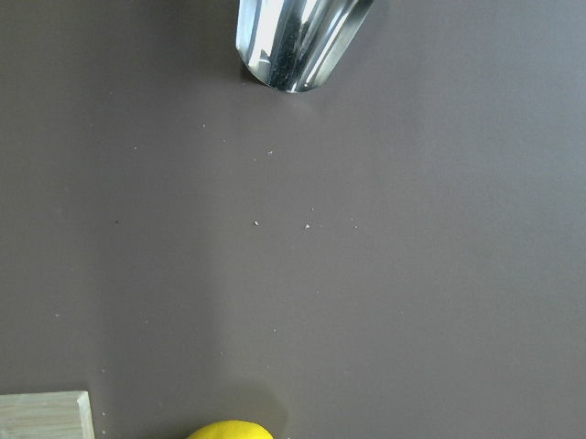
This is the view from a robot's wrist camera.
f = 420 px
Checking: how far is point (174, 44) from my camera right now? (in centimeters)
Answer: 31.4
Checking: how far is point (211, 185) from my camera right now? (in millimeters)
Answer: 327
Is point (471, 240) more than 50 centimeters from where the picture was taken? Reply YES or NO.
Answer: NO.
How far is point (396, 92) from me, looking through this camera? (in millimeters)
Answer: 322
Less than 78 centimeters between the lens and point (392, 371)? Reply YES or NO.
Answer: YES.
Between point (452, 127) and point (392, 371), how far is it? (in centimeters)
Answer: 20.3
